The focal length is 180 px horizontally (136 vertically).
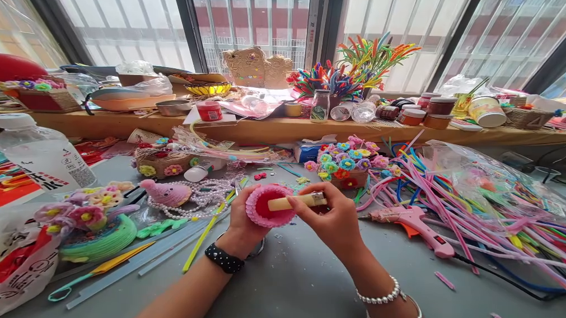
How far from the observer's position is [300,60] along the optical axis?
0.93 m

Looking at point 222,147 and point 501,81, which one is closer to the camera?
point 222,147

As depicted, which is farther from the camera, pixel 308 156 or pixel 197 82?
pixel 197 82

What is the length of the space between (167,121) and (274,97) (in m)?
0.46

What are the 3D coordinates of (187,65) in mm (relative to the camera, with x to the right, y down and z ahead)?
(-554, -730, 1007)

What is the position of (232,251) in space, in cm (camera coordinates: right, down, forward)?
(-6.3, 15.4, 25.0)

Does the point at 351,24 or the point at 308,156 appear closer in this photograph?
the point at 308,156

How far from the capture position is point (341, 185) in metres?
0.41

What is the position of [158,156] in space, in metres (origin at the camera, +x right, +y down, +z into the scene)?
(-0.287, -0.012, 0.437)

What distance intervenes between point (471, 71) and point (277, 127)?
1.31 m

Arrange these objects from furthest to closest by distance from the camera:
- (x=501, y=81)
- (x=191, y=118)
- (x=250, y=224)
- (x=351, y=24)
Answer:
(x=501, y=81)
(x=351, y=24)
(x=191, y=118)
(x=250, y=224)

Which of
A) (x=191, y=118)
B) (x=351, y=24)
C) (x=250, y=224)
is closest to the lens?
(x=250, y=224)

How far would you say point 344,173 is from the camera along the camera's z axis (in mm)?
404

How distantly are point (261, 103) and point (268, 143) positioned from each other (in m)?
0.20

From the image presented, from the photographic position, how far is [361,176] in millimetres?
420

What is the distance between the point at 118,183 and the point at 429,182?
596 mm

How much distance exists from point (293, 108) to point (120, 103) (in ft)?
1.76

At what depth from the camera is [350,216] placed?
8.17 inches

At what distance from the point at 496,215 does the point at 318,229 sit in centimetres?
37.3

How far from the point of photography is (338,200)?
21.7 centimetres

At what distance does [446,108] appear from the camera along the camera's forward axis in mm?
465

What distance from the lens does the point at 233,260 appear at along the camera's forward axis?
0.788 ft

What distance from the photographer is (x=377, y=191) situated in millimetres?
413
